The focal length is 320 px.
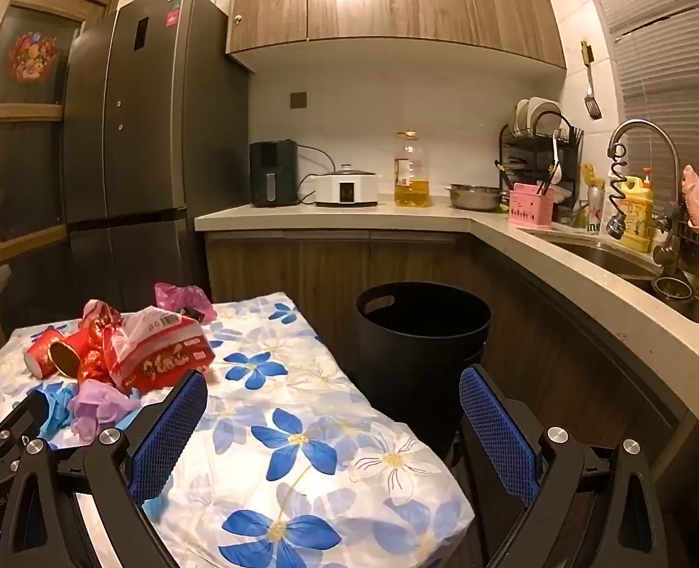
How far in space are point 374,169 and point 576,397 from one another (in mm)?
1348

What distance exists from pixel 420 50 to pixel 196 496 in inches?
62.14

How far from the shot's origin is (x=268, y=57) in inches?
44.76

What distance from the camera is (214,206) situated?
118.1cm

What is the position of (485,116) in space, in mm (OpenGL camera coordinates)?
(715, 862, -1334)

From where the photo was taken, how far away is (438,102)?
1340mm

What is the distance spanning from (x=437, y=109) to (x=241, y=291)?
127.3 centimetres

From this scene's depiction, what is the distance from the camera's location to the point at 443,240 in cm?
101.7

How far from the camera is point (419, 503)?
23.7 cm

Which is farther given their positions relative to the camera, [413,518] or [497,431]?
[413,518]

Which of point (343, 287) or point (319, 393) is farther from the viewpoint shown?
point (343, 287)

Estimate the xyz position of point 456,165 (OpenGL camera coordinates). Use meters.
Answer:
(0.550, 0.600, -1.435)

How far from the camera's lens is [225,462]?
0.894ft

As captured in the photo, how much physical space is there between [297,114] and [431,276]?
106.3 centimetres

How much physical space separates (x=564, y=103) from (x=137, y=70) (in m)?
1.79

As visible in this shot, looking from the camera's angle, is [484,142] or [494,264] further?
[484,142]

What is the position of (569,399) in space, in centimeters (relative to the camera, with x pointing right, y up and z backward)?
(36.8, -18.9, -39.5)

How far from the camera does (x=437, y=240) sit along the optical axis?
3.347 ft

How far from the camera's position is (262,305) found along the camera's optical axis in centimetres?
69.1

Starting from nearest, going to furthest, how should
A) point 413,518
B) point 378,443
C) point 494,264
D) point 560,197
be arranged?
1. point 413,518
2. point 378,443
3. point 494,264
4. point 560,197

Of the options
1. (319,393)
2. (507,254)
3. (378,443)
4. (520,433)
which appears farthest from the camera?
(507,254)

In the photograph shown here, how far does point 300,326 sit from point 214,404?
0.27 m

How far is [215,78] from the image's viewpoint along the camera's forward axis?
100.7 centimetres
